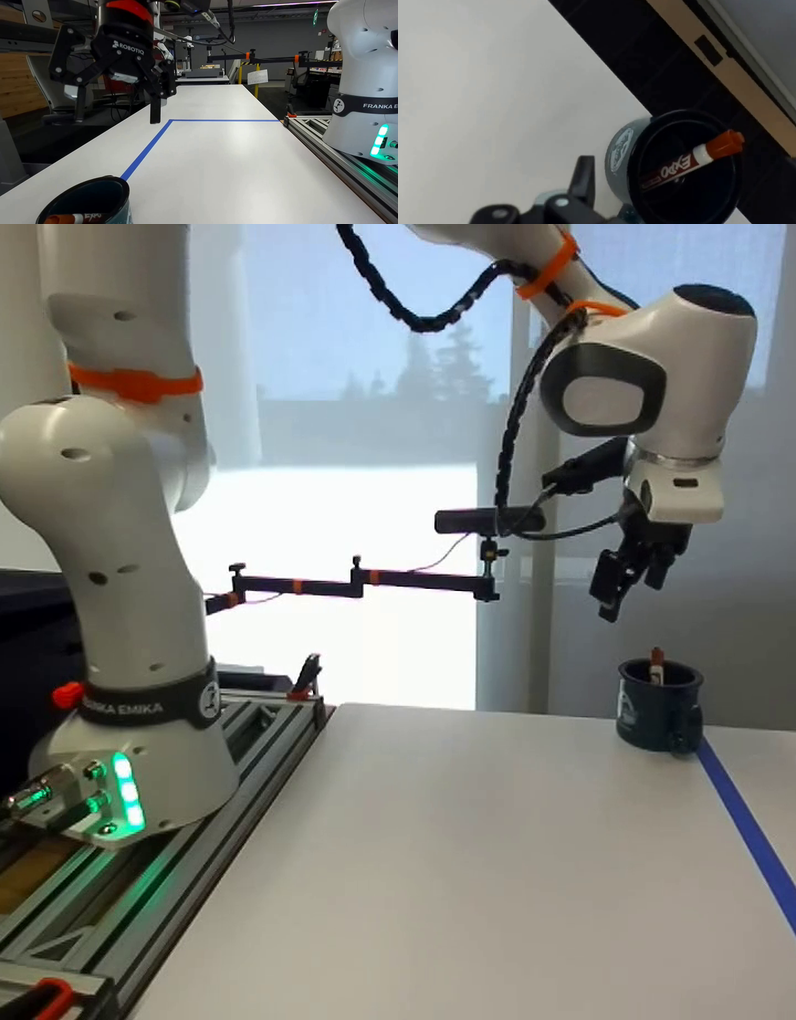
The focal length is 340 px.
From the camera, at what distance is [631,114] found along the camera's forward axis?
1.158ft

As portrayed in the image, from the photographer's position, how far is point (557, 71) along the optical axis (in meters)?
0.337

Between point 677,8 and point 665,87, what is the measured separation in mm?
287

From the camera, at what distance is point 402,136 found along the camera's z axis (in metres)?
0.304

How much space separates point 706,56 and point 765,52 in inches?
8.56

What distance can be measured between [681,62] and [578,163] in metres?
1.135

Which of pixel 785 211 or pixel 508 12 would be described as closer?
pixel 508 12

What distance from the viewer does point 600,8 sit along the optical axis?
1.155m

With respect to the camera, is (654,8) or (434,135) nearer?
(434,135)

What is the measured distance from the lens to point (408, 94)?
30.7 cm

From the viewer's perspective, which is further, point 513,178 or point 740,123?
point 740,123

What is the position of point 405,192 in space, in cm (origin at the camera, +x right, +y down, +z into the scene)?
(-16.3, 6.9, 30.3)

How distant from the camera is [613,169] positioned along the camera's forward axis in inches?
12.11

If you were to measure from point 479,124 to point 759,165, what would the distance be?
1222mm

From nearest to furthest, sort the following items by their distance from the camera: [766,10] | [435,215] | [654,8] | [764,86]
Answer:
[435,215], [766,10], [654,8], [764,86]

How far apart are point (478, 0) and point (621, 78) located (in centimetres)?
86.0

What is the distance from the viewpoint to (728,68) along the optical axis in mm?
1263

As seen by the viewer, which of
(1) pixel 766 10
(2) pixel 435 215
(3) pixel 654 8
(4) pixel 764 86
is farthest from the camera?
(4) pixel 764 86

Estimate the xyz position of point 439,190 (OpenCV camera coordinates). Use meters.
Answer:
(-0.138, 0.070, 0.309)

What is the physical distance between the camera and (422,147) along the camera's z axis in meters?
0.308

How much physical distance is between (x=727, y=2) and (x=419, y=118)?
1.142 metres

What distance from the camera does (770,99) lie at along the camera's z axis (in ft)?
4.268

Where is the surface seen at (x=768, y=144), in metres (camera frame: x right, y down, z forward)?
(0.671, 0.127, 1.294)
